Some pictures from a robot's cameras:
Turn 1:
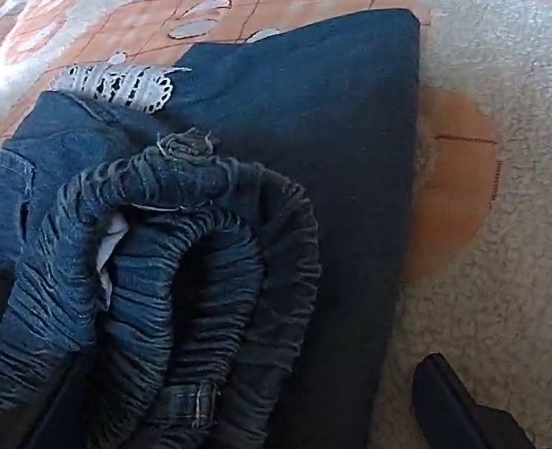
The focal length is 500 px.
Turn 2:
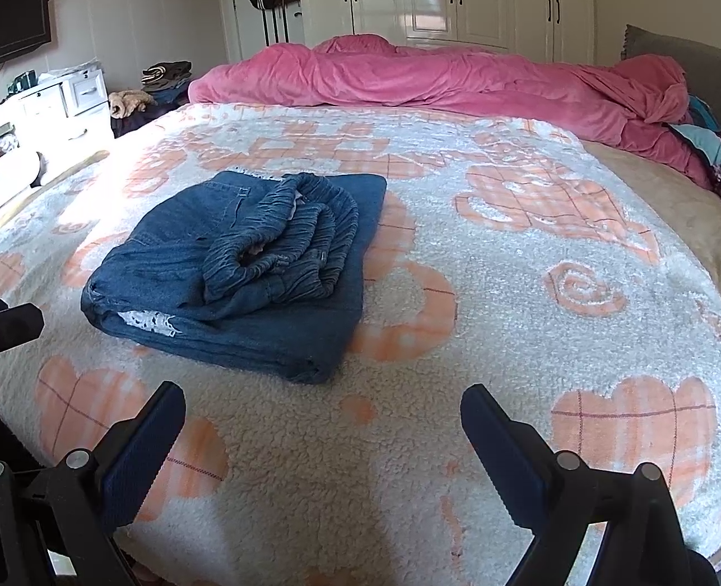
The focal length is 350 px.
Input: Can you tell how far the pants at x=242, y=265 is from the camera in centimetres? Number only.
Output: 18
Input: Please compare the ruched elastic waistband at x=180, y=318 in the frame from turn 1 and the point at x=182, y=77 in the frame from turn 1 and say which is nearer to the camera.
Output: ruched elastic waistband at x=180, y=318 in the frame from turn 1
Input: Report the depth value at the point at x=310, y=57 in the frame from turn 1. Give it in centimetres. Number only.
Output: 17
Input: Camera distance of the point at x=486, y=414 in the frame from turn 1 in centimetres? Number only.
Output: 8
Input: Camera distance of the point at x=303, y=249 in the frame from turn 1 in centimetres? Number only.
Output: 11
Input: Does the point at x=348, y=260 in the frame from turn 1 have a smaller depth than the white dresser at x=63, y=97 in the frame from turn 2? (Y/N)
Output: Y
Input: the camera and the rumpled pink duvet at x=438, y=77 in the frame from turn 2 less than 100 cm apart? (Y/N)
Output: Y
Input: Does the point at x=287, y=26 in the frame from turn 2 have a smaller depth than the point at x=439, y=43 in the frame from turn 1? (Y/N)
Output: N
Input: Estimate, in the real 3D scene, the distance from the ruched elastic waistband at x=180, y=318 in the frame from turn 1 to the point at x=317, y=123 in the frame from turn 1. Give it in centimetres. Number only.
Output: 8
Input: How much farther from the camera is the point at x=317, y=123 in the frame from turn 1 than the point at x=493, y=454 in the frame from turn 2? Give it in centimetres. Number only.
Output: 6
